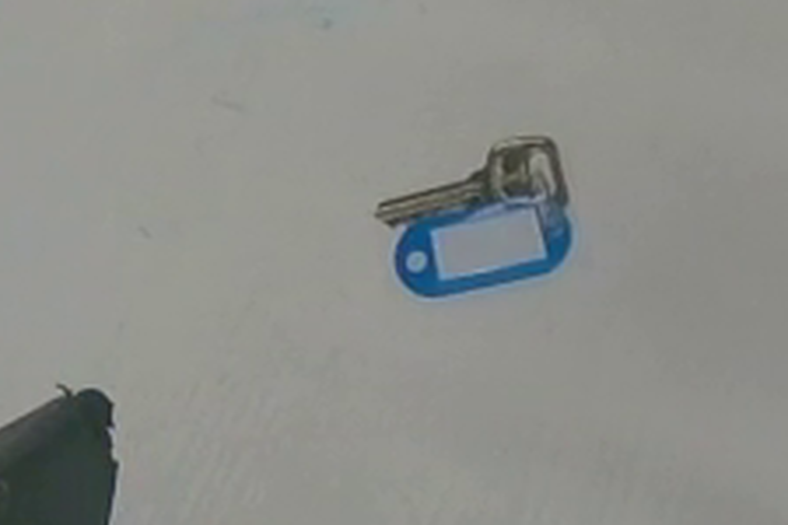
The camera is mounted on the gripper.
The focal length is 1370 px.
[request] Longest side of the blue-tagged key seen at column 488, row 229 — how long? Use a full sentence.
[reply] The real-world length of the blue-tagged key seen at column 488, row 229 comes to approximately 49 millimetres.
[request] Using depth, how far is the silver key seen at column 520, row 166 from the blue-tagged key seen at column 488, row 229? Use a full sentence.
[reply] The blue-tagged key seen at column 488, row 229 lies at a distance from the silver key seen at column 520, row 166 of about 20 millimetres.
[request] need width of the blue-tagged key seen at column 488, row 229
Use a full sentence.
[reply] The blue-tagged key seen at column 488, row 229 is approximately 31 millimetres in width.
